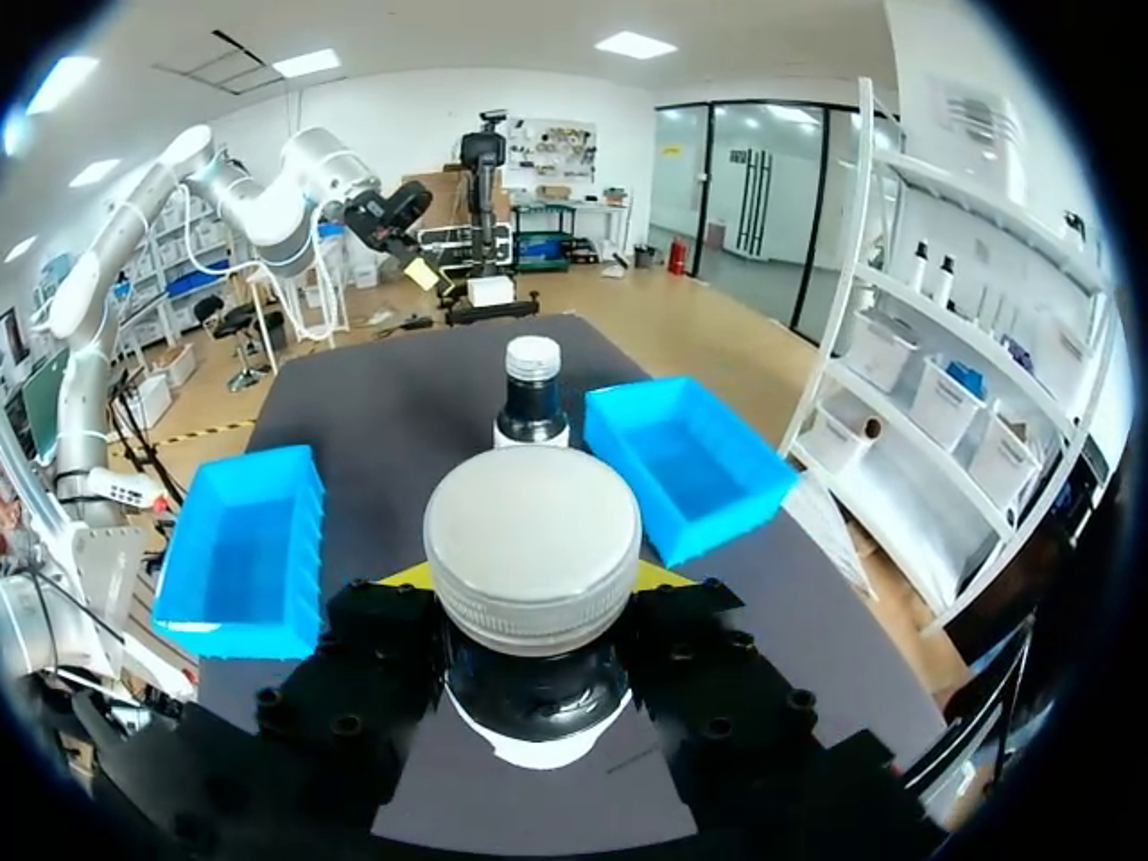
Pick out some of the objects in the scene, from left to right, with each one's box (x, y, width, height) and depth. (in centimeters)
1. white storage bin: [353, 264, 25, 25]; 341.5 cm
2. cardboard box: [404, 170, 107, 60]; 325.0 cm
3. cardboard box: [536, 185, 36, 16]; 384.6 cm
4. blue plastic bin: [583, 377, 215, 190]; 44.4 cm
5. red fire extinguisher: [667, 237, 20, 37]; 401.1 cm
6. white storage bin: [800, 404, 75, 70]; 121.9 cm

